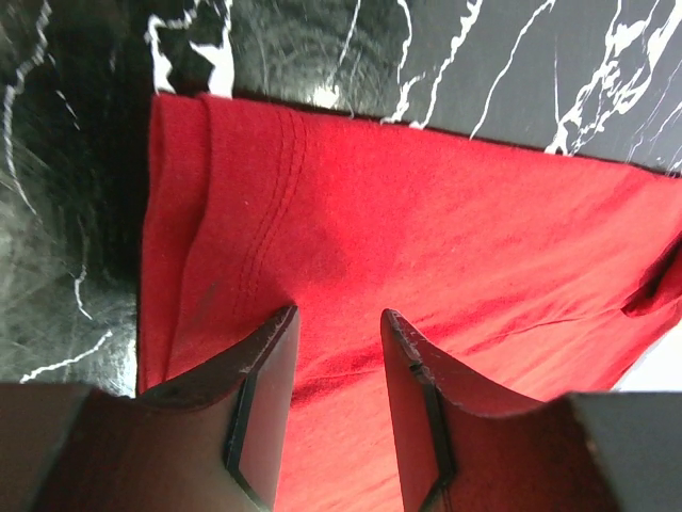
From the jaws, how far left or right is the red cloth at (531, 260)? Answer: That's 10.1 centimeters to the right.
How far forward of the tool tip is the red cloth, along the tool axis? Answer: Looks like 6.0 centimeters.
